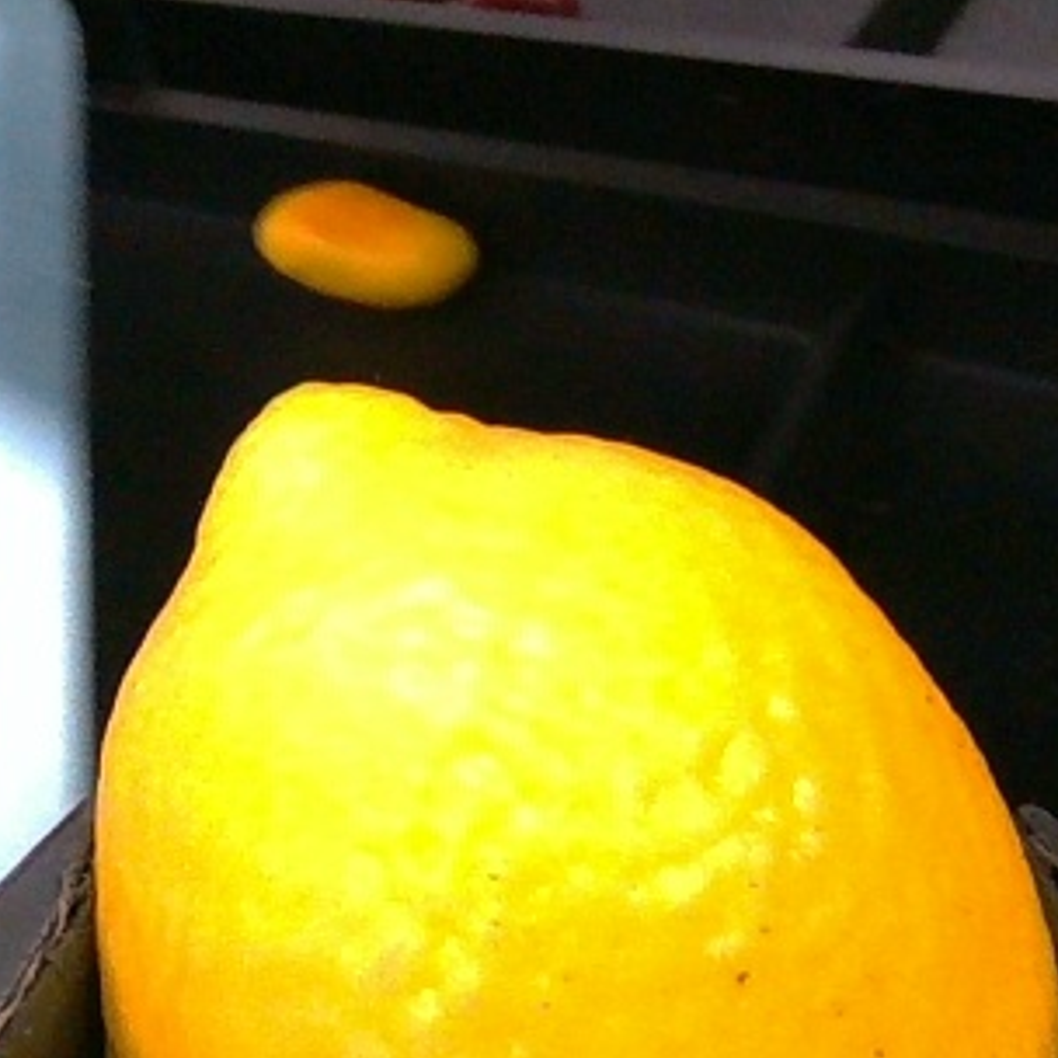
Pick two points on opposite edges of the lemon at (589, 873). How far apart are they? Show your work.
Actual size ≈ 5.5 cm
Edges: (99, 873), (1028, 873)
Size in pixels = 1028 − 99 = 929 px
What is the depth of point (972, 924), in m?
0.077
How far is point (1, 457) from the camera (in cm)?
21.3
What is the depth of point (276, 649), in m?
0.079
